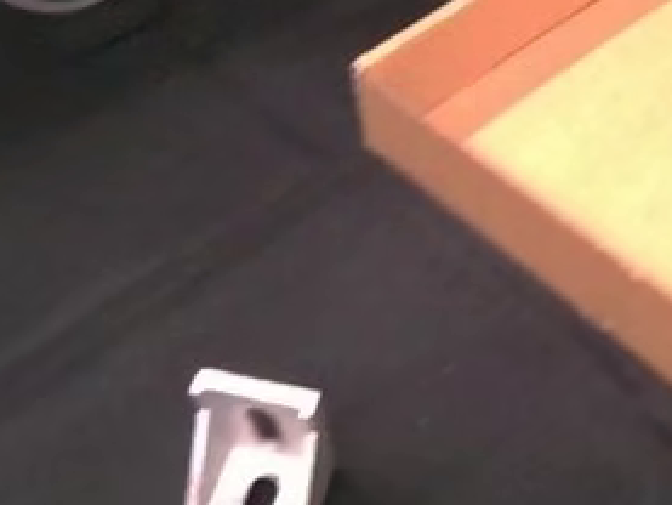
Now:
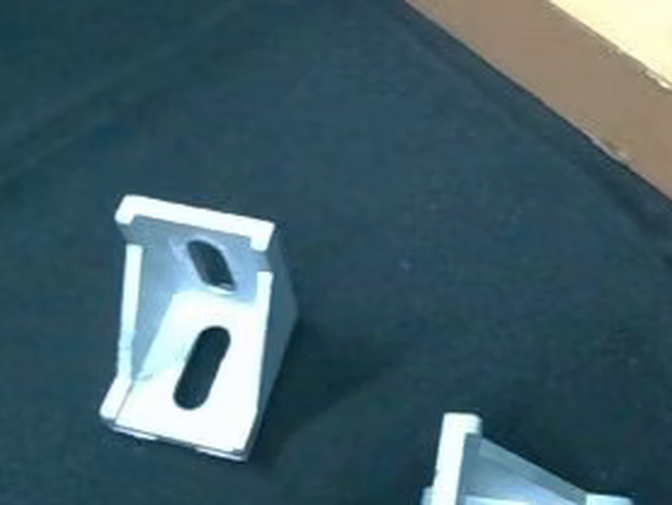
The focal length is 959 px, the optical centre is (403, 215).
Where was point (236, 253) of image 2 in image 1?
[287, 418]
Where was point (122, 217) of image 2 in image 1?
[195, 389]
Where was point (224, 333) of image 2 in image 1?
[274, 481]
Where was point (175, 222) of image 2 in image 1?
[239, 395]
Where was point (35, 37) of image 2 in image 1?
[109, 219]
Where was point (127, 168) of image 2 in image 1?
[189, 335]
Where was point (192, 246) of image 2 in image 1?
[250, 412]
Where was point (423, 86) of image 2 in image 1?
[438, 263]
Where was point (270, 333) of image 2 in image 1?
[313, 483]
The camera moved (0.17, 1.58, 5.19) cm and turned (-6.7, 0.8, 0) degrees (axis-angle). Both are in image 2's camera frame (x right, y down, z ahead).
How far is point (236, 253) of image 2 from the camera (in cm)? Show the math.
Match in image 1: (287, 418)
Lens distortion: small
Without the rotation = (287, 418) rotated by (6.7, -0.8, 0) degrees = (276, 303)
Disparity in y = 303 - 253 = 50 px
Pixels from centre = 303 - 215 = 88 px
Depth = (focal length × move down - pixels from centre × move ahead) / disparity = (959 × 1.58 - 88 × 5.19) / 50 = (1515.22 - 456.72) / 50 = 1058.5 / 50 = 21.2 cm
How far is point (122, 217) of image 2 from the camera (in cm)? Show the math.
Match in image 1: (195, 389)
Lens distortion: small
Without the rotation = (195, 389) rotated by (6.7, -0.8, 0) degrees = (184, 275)
Disparity in x = 184 - 122 = 62 px
Pixels from centre = 184 - 403 = -219 px
Depth = (focal length × move right - pixels from centre × move ahead) / disparity = (959 × 0.17 - (-219) × 5.19) / 62 = (163.03 - (-1136.61)) / 62 = 1299.64 / 62 = 21.0 cm
